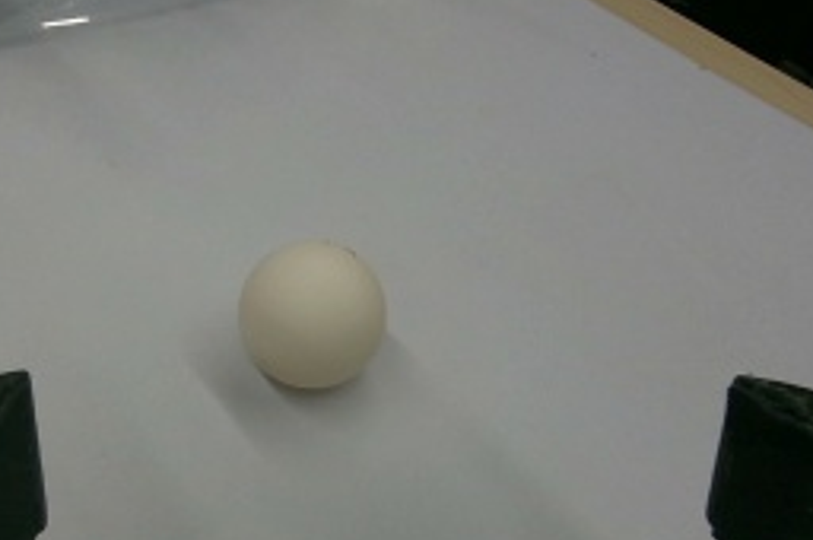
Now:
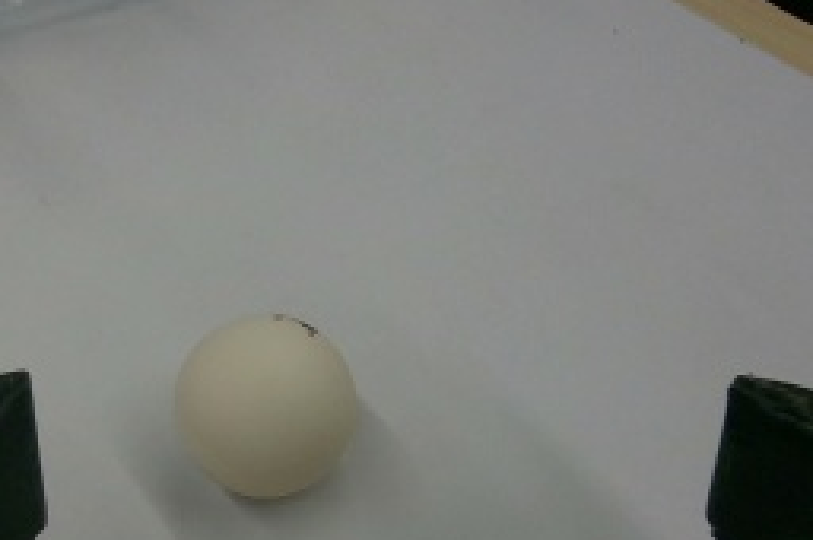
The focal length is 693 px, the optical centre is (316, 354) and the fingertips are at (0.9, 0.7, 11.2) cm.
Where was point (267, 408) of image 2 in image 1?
[319, 306]
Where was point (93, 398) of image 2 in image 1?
[161, 316]
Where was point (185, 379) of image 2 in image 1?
[249, 289]
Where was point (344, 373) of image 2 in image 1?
[378, 290]
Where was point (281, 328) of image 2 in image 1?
[329, 250]
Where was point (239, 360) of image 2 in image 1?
[297, 272]
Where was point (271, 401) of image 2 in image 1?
[323, 302]
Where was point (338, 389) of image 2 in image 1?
[373, 300]
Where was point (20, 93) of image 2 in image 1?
[87, 78]
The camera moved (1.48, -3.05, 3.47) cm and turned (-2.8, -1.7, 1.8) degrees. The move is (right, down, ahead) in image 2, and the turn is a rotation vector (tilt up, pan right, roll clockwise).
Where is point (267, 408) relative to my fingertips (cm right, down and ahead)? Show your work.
Match in image 1: (319, 306)
Lens distortion: small
With the camera's turn undone = (319, 306) rotated by (2.8, 1.7, -1.8) degrees = (338, 271)
Parallax in y = 271 - 408 = -137 px
Pixels from centre = 271 - 354 = -83 px
Depth = (focal length * move down - pixels from centre * move ahead) / parallax = (693 * (-3.05) - (-83) * 3.47) / (-137) = (-2113.65 - (-288.01)) / (-137) = -1825.64 / (-137) = 13.3 cm
Right of the camera = (x - centre x) * depth / focal length = (267 - 316) * 13.3 / 693 = -0.9 cm
Down from the camera = (y - centre y) * depth / focal length = (408 - 354) * 13.3 / 693 = 1.0 cm
Offset = (right, down, depth) - fingertips = (-0.9, 1.0, 13.3) - (0.9, 0.7, 11.2) = (-1.8, 0.3, 2.1) cm
Would closing now pinch that exact spot? no
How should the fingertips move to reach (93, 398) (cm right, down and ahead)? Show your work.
Match in image 1: (161, 316)
Lens distortion: small
With the camera's turn undone = (161, 316) rotated by (2.8, 1.7, -1.8) degrees = (180, 287)
Parallax in y = 287 - 398 = -111 px
Pixels from centre = 287 - 354 = -67 px
Depth = (focal length * move down - pixels from centre * move ahead) / parallax = (693 * (-3.05) - (-67) * 3.47) / (-111) = (-2113.65 - (-232.49)) / (-111) = -1881.16 / (-111) = 16.9 cm
Right of the camera = (x - centre x) * depth / focal length = (93 - 316) * 16.9 / 693 = -5.4 cm
Down from the camera = (y - centre y) * depth / focal length = (398 - 354) * 16.9 / 693 = 1.1 cm
Offset = (right, down, depth) - fingertips = (-5.4, 1.1, 16.9) - (0.9, 0.7, 11.2) = (-6.3, 0.4, 5.7) cm
Would closing now pinch that exact spot? no
